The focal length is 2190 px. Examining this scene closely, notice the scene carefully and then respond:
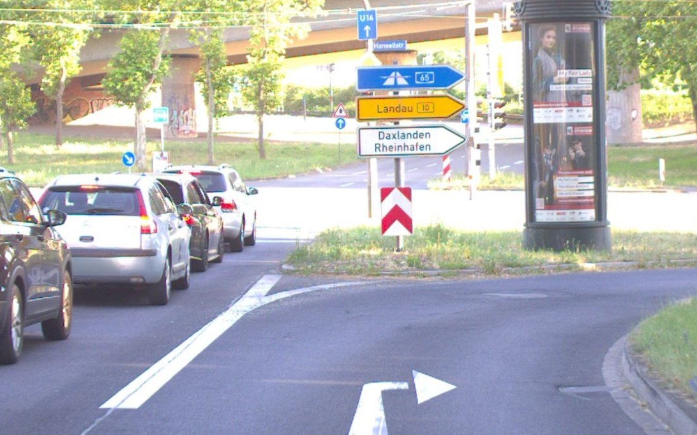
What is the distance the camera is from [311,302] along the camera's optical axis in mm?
24977

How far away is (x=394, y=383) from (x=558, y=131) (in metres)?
22.5

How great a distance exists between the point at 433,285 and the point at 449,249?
4.81 m

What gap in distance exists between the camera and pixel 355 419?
43.3ft

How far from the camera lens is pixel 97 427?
12.5 metres

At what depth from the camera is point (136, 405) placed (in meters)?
13.8

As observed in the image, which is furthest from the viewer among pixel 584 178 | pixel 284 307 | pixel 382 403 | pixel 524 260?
pixel 584 178

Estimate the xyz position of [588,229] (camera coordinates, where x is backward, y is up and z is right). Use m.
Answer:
(-37.47, -0.21, 4.11)

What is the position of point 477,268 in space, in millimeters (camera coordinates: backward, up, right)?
(-31877, -742, 1887)

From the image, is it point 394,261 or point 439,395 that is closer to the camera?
point 439,395

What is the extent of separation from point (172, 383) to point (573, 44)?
76.0 ft

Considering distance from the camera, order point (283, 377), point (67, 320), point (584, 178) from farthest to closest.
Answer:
point (584, 178) > point (67, 320) > point (283, 377)

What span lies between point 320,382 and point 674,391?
9.47ft

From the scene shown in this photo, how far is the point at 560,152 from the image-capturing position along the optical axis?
37544 mm

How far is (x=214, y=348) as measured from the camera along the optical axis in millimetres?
18230

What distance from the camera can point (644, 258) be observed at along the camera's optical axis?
35.7 meters

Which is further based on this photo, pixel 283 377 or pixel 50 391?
pixel 283 377

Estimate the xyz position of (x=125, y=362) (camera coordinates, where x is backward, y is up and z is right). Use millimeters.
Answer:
(-16857, -1108, -1711)

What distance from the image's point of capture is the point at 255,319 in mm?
21540

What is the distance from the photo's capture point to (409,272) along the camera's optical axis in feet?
101

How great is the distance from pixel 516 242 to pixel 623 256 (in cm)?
394

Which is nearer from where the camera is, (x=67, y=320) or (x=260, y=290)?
(x=67, y=320)

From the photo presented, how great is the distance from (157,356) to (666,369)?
4448mm
